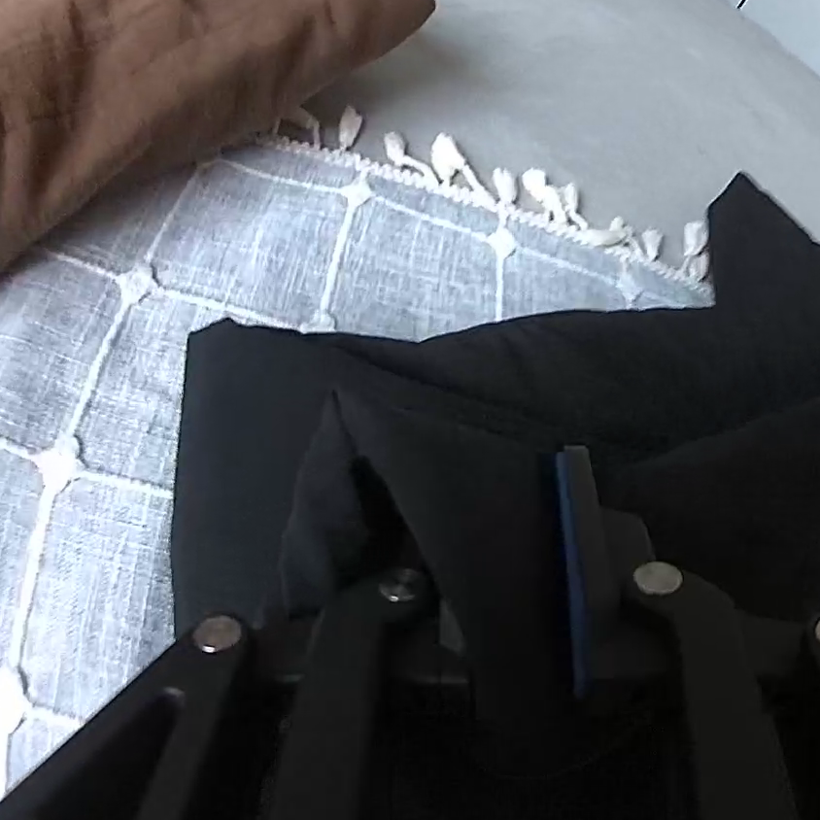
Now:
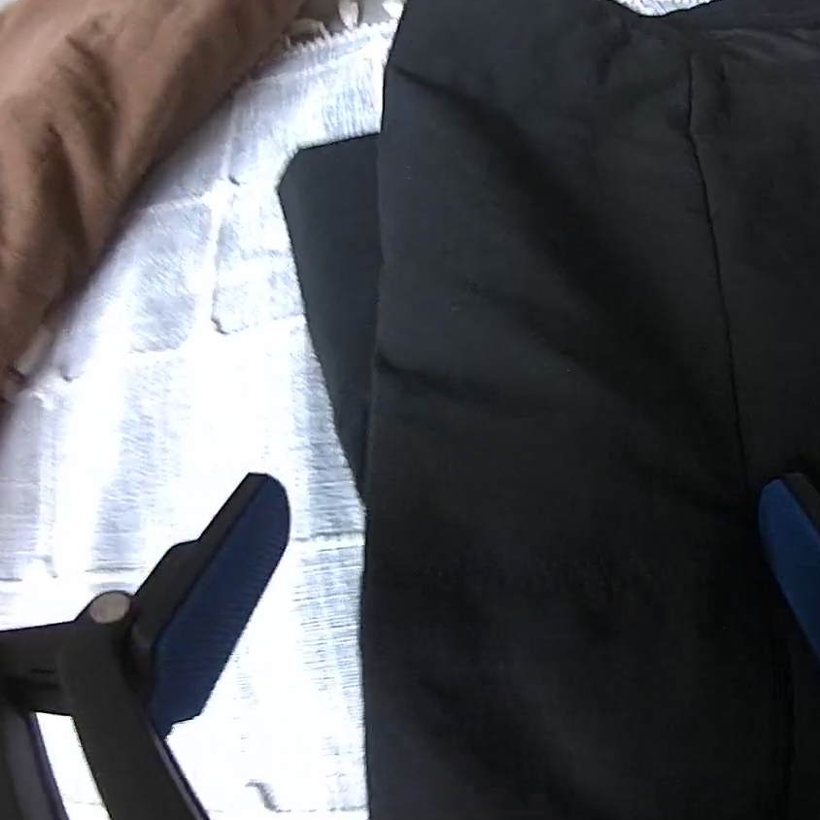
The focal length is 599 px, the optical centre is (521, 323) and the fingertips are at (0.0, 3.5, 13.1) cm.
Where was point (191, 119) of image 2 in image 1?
[143, 174]
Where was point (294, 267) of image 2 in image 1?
[178, 428]
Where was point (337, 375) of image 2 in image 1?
[187, 581]
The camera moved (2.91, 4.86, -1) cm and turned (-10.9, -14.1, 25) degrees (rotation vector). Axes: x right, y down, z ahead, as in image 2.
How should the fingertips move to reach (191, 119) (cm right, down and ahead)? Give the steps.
In image 1: (143, 174)
Lens distortion: too large to triangulate
Estimated depth ≈ 20.8 cm
Right of the camera ≈ -13.5 cm
Down from the camera ≈ -8.3 cm
From the fingertips = (right, down, depth) - fingertips = (-13.5, -8.3, 20.8) - (0.0, 3.5, 13.1) = (-13.5, -11.8, 7.7) cm
Would closing now pinch that exact spot? no
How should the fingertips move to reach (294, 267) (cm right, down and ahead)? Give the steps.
In image 1: (178, 428)
Lens distortion: too large to triangulate
Estimated depth ≈ 18.4 cm
Right of the camera ≈ -7.4 cm
Down from the camera ≈ -1.8 cm
From the fingertips = (right, down, depth) - fingertips = (-7.4, -1.8, 18.4) - (0.0, 3.5, 13.1) = (-7.4, -5.3, 5.3) cm
Would closing now pinch that exact spot? no
